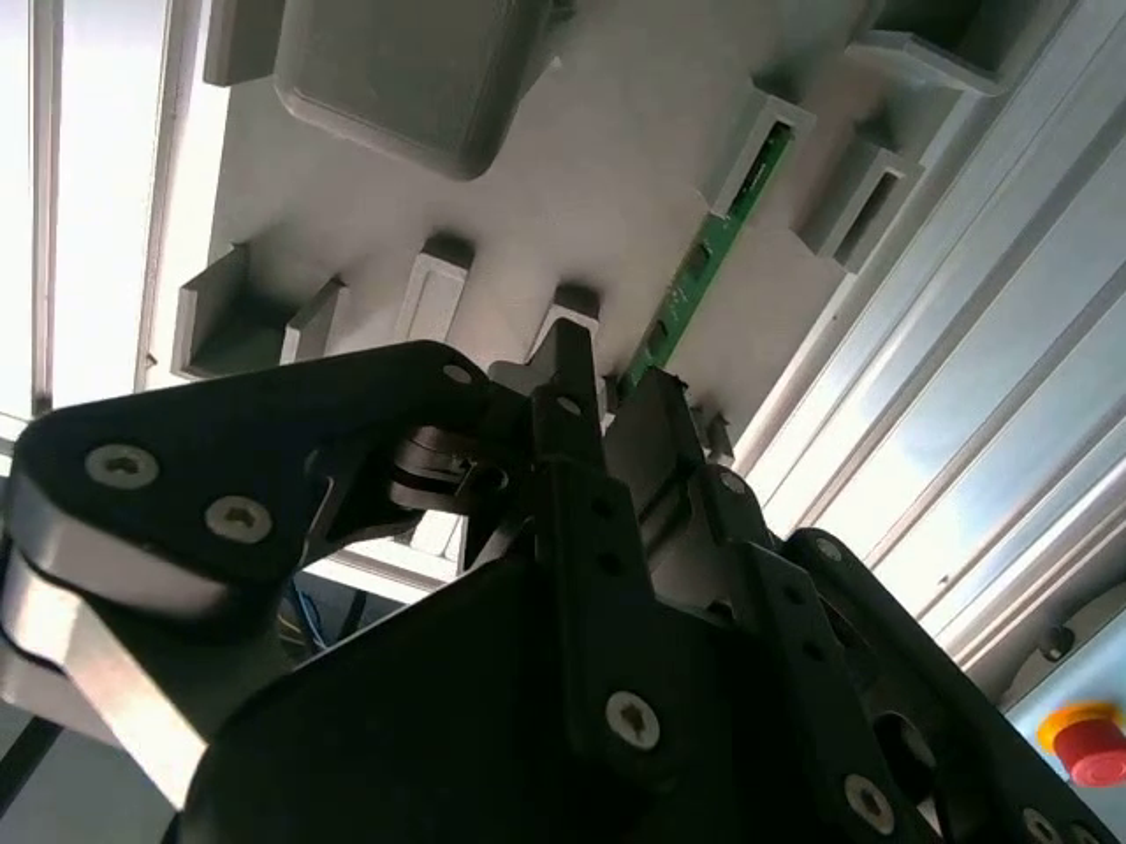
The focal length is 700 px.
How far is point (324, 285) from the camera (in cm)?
24.2
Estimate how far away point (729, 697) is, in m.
0.082
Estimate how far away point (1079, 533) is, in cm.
30.0
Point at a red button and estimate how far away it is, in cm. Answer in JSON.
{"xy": [1088, 746], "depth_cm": 29.0}
